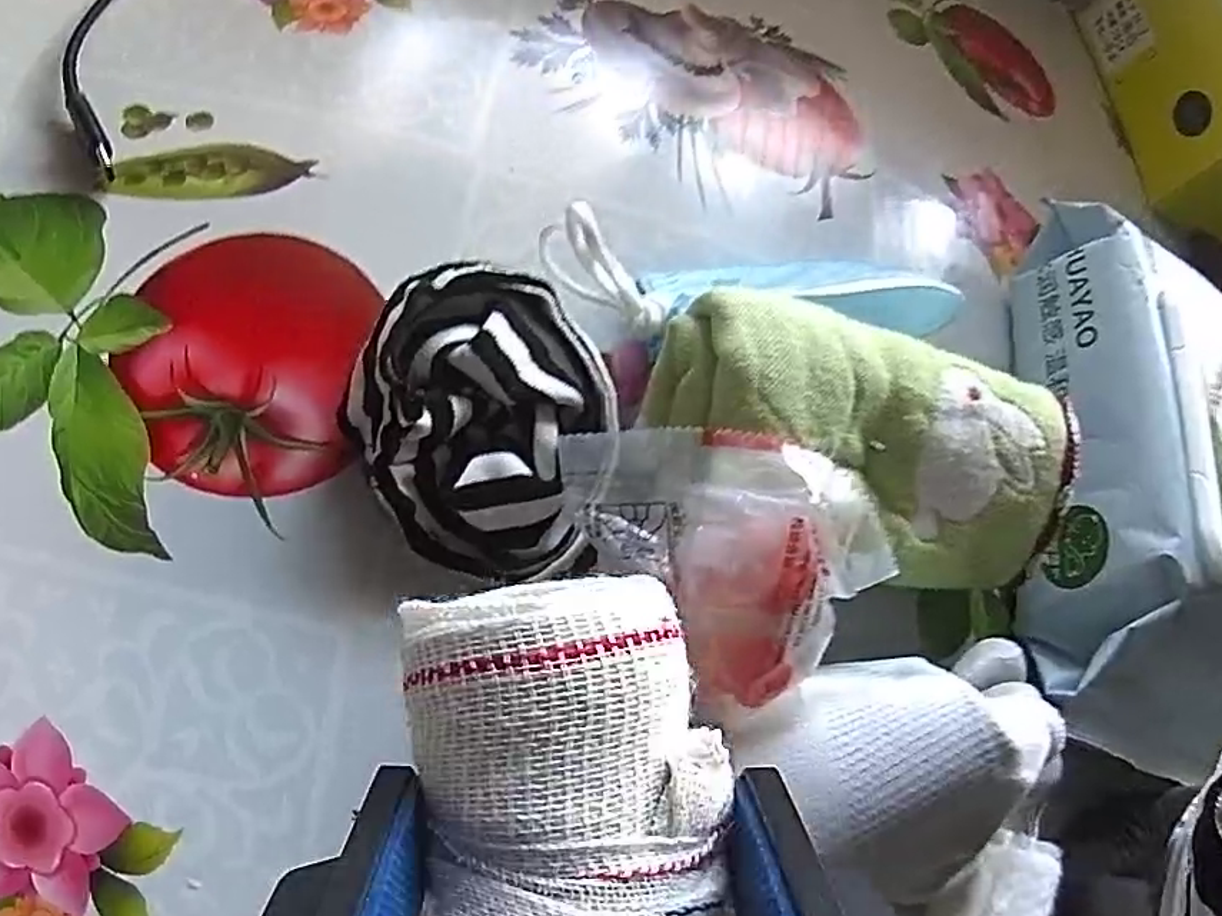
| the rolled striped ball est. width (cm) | 5.0 |
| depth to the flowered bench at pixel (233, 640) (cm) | 17.5 |
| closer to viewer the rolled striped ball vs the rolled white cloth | rolled white cloth |
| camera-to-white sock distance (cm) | 16.4 |
